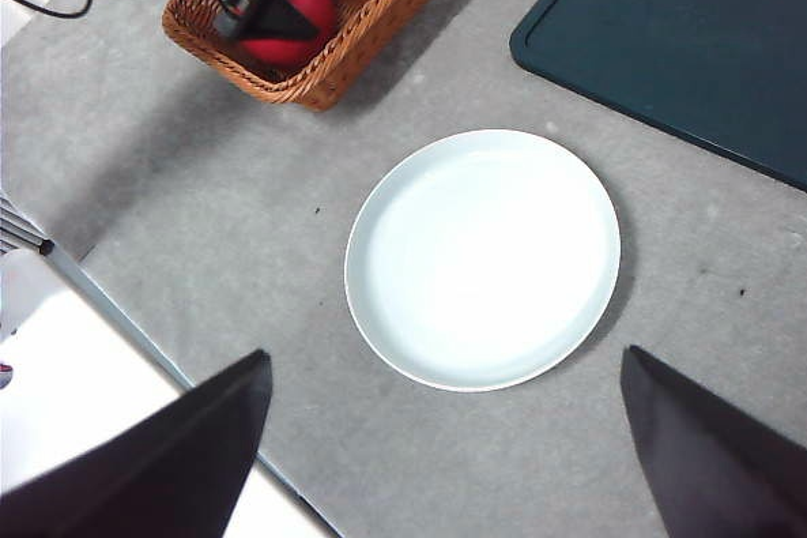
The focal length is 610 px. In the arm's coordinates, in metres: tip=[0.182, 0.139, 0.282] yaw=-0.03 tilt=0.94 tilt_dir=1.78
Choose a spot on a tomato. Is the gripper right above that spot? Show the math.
Tomato: at (302, 10)
Going straight down, the gripper lands at: (590, 506)
Gap right in the picture ≈ -0.173 m
Gap up in the picture ≈ 0.348 m
Picture right, in the arm's axes = (cos(yaw), sin(yaw)) = (cos(-0.03), sin(-0.03)) = (1.000, -0.030)
Picture up, in the arm's axes = (-sin(yaw), cos(yaw)) = (0.030, 1.000)
Move = gap right × picture right + gap up × picture up = -0.173 × (1.000, -0.030) + 0.348 × (0.030, 1.000) = (-0.163, 0.353) m
Goal = tip + move = (0.182, 0.139) + (-0.163, 0.353) = (0.019, 0.492) m
Distance to move = √((-0.163)² + 0.353²) = 0.389 m
Lined up (within 0.02 m)? 0.389 ≥ 0.02, so no
